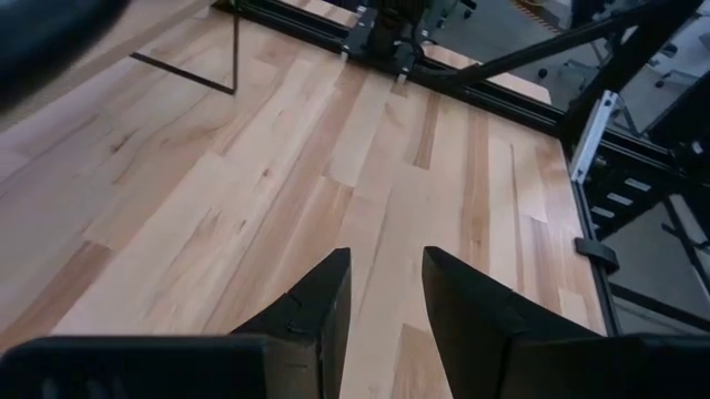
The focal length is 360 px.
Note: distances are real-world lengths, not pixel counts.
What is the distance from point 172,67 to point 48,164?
0.214m

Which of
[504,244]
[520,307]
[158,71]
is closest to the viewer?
[520,307]

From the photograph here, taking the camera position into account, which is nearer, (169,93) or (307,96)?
(169,93)

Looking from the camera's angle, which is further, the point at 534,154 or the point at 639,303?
the point at 639,303

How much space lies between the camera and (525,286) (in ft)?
1.351

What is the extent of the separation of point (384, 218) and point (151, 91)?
13.36 inches

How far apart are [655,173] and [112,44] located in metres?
0.823

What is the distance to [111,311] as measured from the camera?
0.283m

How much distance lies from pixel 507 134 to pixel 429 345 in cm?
42.6

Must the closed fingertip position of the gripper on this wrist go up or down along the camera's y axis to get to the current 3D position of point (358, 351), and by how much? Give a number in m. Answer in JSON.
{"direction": "down", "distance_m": 0.112}

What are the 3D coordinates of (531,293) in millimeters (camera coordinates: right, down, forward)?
(200, 104, 409)

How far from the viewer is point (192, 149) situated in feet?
1.356

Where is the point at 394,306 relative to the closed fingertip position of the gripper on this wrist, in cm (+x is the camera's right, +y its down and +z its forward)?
(2.6, 8.3, 24.2)

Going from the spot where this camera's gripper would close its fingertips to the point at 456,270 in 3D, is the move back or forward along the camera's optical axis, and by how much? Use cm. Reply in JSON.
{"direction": "back", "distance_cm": 2.2}

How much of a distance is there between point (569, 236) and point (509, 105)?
280 mm

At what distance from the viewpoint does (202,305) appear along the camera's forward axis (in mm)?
305

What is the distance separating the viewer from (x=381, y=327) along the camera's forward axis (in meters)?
0.335

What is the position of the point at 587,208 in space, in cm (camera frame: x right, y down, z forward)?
(34.9, 0.9, 54.2)

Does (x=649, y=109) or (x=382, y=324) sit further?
(x=649, y=109)

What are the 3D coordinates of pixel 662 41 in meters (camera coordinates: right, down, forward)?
(0.438, -0.232, 0.510)

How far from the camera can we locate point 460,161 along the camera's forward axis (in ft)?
1.756

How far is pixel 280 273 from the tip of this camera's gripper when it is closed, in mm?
253

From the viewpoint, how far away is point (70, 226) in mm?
318

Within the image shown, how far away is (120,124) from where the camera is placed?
16.10 inches

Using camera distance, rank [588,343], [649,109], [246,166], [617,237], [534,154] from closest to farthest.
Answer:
[588,343] → [246,166] → [534,154] → [617,237] → [649,109]

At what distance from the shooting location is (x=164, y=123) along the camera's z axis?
1.402 feet

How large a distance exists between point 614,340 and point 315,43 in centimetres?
68.4
